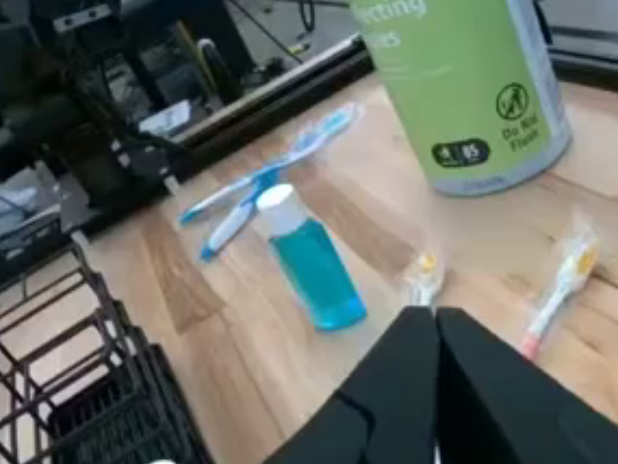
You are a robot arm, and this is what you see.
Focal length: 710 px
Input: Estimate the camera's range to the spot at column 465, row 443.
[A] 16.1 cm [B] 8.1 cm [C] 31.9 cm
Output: B
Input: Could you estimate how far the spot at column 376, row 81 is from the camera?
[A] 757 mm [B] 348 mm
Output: A
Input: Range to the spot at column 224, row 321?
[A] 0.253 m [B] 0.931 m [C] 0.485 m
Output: C
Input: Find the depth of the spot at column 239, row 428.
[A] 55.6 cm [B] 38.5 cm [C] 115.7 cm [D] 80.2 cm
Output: B
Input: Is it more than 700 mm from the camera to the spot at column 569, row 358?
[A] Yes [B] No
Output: B
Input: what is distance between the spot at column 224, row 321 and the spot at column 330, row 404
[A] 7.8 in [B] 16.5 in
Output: B
